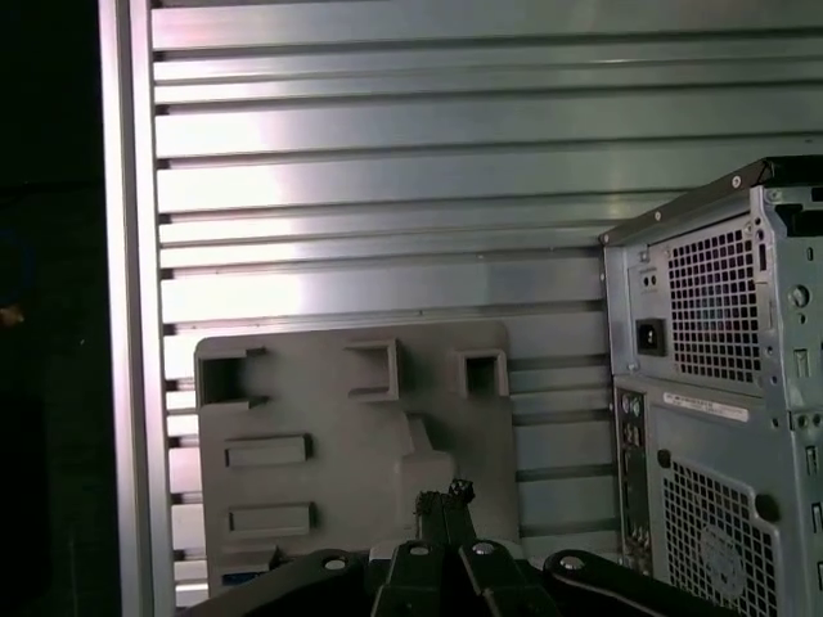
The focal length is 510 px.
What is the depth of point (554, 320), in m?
0.368
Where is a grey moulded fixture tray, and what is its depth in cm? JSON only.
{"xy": [327, 427], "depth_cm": 35.3}
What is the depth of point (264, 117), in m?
0.367
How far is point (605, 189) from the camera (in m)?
0.372
